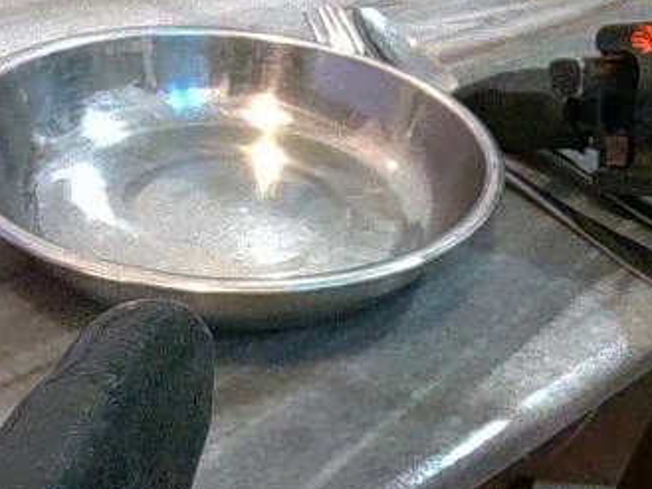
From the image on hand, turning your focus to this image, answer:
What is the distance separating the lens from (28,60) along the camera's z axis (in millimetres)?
253

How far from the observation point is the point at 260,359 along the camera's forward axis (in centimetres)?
20.3

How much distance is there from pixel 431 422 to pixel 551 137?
0.459ft

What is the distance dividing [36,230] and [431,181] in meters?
0.122

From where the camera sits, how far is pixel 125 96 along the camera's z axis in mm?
269

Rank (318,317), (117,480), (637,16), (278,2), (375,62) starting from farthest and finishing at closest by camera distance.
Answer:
(637,16)
(278,2)
(375,62)
(318,317)
(117,480)

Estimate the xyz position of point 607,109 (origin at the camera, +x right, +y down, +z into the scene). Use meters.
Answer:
(0.097, -0.046, 0.270)

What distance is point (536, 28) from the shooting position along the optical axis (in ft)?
1.459

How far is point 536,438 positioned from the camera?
0.197 m

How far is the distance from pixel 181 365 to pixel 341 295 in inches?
4.22

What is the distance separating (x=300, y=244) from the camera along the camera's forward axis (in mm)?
245

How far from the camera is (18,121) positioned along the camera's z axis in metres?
0.240

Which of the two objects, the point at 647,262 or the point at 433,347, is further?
the point at 647,262

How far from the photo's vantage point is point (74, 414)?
71 millimetres

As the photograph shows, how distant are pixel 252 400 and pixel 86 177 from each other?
0.307 feet

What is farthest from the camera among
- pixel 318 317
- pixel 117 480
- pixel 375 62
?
pixel 375 62

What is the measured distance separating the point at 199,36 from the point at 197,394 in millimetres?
211

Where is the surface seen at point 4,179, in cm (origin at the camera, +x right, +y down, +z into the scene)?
(-8.4, -1.7, 22.5)

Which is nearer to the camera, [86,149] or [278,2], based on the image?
[86,149]

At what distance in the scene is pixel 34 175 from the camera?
23.6 centimetres

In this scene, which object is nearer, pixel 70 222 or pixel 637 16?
pixel 70 222

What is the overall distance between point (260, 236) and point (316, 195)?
2.7 cm

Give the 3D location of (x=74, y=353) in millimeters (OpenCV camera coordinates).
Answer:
(-25, 11, 84)
